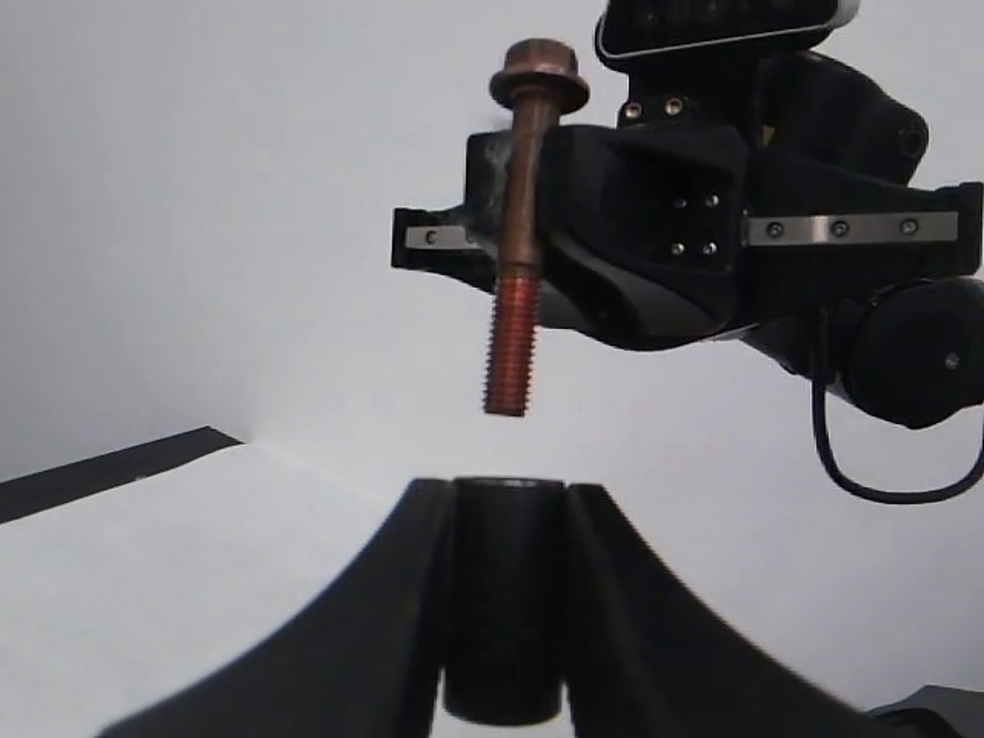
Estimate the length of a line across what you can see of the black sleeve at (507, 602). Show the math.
Actual span ≈ 1.6 cm
Edge pixels: (449, 600), (562, 604)
Span in pixels = √((562 - 449)² + (604 - 600)²) = 113 px
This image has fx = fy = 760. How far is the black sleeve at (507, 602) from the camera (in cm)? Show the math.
Distance from the camera = focal length × actual span / span in pixels = 760 × 1.6 / 113 = 10.8 cm
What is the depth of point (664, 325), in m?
0.200
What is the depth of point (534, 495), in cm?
10.6
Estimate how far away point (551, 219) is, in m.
0.146
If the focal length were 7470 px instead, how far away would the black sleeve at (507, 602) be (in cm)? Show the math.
Distance from the camera = focal length × actual span / span in pixels = 7470 × 1.6 / 113 = 105.8 cm
